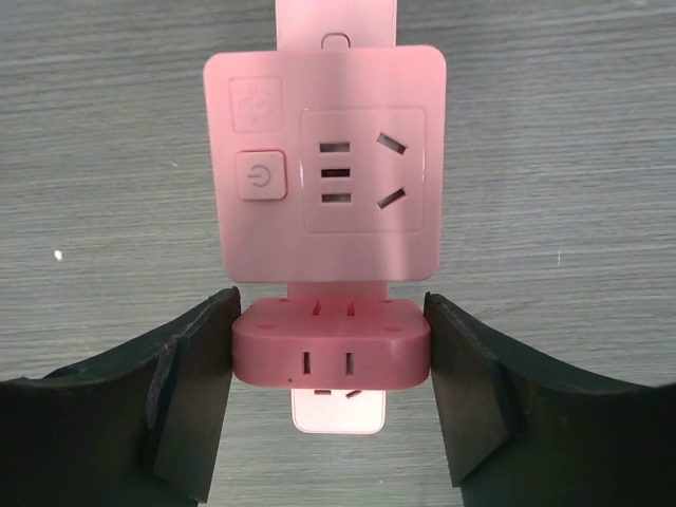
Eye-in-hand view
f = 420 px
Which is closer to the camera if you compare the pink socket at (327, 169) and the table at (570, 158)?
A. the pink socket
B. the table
A
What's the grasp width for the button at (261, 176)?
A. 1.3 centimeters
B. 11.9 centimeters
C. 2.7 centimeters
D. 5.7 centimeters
A
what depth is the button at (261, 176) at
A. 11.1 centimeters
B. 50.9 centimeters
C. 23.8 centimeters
A
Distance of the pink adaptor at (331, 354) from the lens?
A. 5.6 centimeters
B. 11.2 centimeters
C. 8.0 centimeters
B
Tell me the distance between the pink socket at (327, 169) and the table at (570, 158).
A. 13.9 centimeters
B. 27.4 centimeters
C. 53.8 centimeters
A
